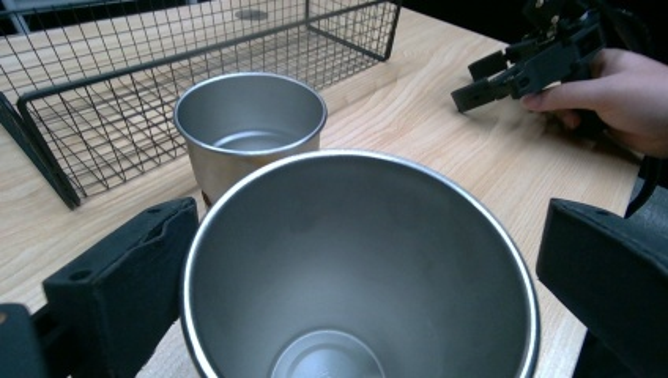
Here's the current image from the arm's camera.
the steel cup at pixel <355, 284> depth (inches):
6.1
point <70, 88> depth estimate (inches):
7.2
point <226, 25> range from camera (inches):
18.6
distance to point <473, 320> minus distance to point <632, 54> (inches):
-7.7
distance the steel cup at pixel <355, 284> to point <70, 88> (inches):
7.2
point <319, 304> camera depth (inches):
6.4
